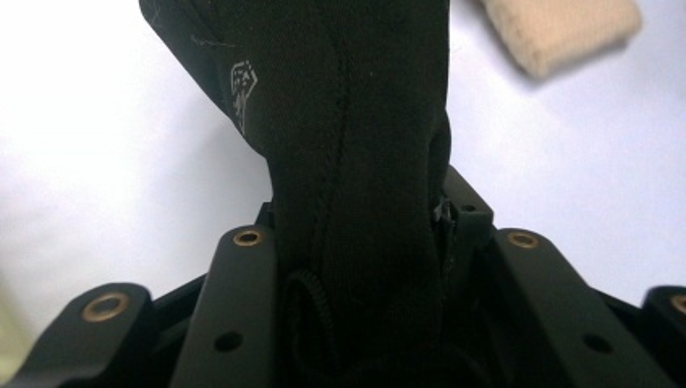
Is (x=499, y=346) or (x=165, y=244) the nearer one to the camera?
(x=499, y=346)

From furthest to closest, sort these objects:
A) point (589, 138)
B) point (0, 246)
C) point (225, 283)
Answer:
point (589, 138) > point (0, 246) > point (225, 283)

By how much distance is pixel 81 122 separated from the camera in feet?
0.57

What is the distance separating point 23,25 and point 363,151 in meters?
0.23

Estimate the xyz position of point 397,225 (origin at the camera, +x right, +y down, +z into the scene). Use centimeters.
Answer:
(1.0, 0.6, 6.8)

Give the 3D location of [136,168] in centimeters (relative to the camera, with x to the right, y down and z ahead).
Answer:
(-10.0, -1.2, 16.9)

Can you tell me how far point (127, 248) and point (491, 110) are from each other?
19.1 centimetres

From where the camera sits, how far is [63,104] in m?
0.18

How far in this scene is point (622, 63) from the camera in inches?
7.65

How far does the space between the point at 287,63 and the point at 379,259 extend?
41 mm

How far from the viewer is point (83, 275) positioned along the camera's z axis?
6.10 inches

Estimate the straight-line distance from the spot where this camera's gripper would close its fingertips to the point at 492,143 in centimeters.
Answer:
9.9

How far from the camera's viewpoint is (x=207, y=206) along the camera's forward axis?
16.5 centimetres

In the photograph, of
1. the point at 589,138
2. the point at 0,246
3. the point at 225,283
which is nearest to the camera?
the point at 225,283

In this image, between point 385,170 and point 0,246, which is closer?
point 385,170

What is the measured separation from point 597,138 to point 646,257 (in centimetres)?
6.3

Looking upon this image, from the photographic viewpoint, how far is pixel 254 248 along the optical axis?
0.08 m

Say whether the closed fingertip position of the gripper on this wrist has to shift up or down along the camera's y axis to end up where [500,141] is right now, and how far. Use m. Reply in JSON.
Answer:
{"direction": "up", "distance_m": 0.029}

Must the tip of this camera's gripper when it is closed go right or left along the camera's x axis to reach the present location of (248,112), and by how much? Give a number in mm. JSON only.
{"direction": "left", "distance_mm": 29}

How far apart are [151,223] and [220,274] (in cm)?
11.4

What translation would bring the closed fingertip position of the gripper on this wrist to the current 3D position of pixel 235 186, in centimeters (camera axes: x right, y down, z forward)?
(-6.2, -0.6, 5.7)

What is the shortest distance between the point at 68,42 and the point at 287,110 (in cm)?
19.4

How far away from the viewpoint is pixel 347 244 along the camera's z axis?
0.223ft

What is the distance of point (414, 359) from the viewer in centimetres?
7.0

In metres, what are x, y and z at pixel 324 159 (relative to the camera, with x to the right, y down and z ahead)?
(-0.004, -0.007, 0.067)

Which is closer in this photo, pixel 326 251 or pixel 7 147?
pixel 326 251

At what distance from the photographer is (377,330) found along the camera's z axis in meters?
0.07
